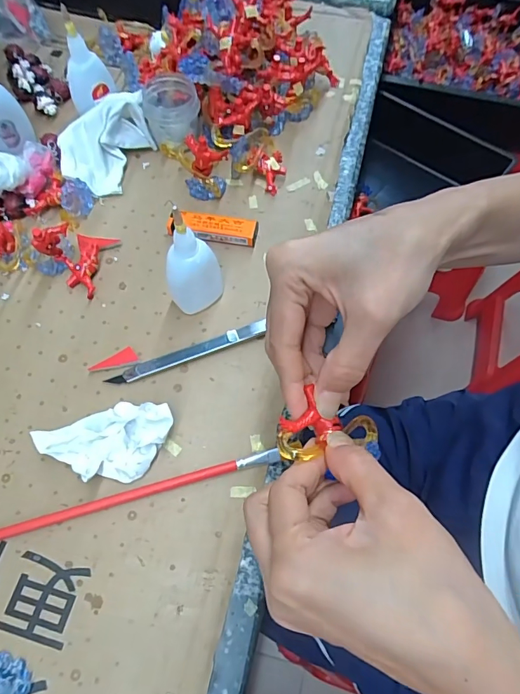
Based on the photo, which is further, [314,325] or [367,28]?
[367,28]

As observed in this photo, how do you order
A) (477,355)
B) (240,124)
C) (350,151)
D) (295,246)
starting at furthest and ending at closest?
1. (477,355)
2. (350,151)
3. (240,124)
4. (295,246)

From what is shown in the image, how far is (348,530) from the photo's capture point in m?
0.176

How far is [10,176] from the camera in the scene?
0.390 meters

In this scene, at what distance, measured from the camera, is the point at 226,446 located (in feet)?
1.052

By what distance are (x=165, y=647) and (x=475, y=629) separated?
200 millimetres

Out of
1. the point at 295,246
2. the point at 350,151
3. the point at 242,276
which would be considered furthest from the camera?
the point at 350,151

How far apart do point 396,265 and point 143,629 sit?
265mm

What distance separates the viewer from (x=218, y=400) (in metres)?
0.337

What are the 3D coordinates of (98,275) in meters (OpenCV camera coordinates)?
(-0.143, -0.062, 0.385)

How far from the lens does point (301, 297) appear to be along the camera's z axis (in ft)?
0.700

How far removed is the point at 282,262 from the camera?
0.686 feet

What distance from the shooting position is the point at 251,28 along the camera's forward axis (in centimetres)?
42.9

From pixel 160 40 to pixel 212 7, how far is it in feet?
0.300

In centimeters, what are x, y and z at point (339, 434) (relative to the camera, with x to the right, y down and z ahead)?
(4.0, 4.5, 21.8)

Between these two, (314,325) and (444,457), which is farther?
(444,457)

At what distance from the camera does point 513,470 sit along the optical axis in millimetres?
346

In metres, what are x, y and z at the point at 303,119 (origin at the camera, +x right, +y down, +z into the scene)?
(0.044, -0.237, 0.477)

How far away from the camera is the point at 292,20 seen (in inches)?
19.27

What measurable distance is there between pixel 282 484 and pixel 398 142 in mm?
727

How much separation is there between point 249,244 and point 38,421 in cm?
23.1

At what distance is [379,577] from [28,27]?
0.688 m

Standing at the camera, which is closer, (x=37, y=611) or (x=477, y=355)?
(x=37, y=611)
